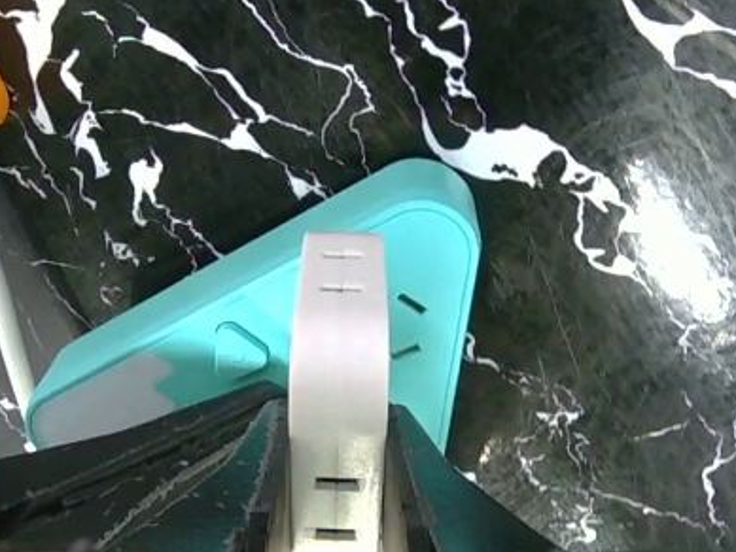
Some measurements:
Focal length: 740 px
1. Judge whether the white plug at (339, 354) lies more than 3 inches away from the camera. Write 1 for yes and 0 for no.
1
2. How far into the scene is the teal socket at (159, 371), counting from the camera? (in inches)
The teal socket at (159, 371) sits 7.4 inches from the camera.
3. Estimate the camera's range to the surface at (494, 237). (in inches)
The range from the camera to the surface at (494, 237) is 8.0 inches.
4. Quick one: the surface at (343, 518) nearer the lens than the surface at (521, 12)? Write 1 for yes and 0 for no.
1
